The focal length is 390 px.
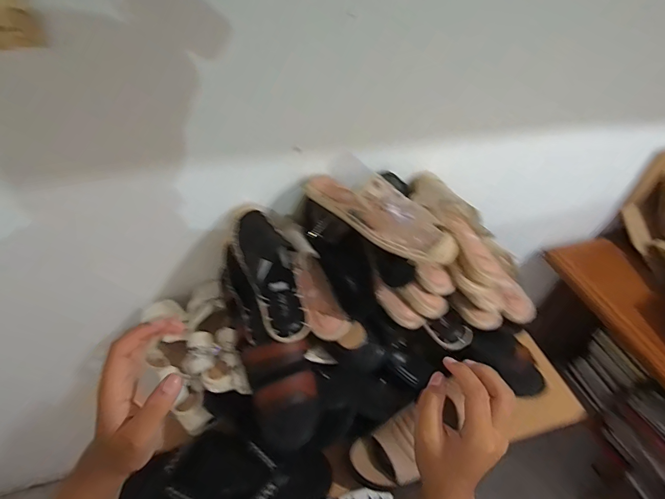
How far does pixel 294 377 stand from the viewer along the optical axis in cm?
60.4

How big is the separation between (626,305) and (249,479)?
101.3 cm

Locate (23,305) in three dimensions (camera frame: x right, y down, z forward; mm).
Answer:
(-763, 140, 962)

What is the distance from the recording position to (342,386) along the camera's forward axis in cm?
66.5

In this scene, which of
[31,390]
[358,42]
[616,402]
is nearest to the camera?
[358,42]

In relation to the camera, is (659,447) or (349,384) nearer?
(349,384)

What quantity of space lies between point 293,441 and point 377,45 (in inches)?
24.19

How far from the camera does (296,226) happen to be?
0.688 meters

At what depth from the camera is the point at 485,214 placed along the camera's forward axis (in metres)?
1.115

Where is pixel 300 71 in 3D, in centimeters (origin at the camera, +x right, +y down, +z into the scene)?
(-4.8, -26.6, 58.0)

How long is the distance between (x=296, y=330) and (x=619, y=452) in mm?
1520

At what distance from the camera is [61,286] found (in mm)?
1003

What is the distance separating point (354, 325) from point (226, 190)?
0.318 meters

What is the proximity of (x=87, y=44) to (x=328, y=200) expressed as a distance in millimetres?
387

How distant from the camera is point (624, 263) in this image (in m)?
1.144

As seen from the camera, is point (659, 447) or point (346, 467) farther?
point (659, 447)

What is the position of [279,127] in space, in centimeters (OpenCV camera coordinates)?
(-8.6, -19.7, 62.7)

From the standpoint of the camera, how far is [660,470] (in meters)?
1.286

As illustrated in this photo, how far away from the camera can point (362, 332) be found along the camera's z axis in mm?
640

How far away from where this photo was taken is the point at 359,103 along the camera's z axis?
64.0 centimetres

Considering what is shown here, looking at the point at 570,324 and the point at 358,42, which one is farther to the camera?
the point at 570,324

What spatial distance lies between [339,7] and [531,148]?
0.712 meters

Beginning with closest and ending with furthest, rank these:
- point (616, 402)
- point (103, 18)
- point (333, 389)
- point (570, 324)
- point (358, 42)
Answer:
point (103, 18)
point (358, 42)
point (333, 389)
point (616, 402)
point (570, 324)
